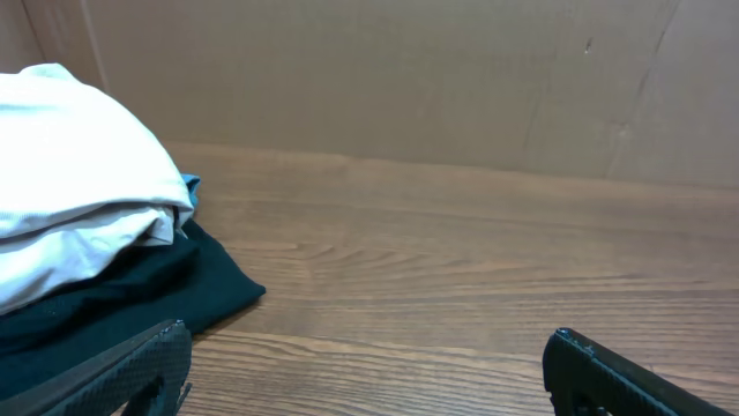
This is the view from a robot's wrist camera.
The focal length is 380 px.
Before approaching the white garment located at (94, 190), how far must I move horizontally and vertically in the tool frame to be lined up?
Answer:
Left by 179 millimetres, then down by 23 millimetres
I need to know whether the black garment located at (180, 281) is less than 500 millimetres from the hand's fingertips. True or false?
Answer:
True
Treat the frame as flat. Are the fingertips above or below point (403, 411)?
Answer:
Above
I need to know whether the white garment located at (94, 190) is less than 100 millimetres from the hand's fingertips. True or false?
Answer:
False
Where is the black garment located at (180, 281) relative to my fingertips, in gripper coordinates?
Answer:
Left by 149 millimetres, then down by 107 millimetres, then forward by 166 millimetres
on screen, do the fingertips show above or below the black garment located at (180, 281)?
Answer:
Below
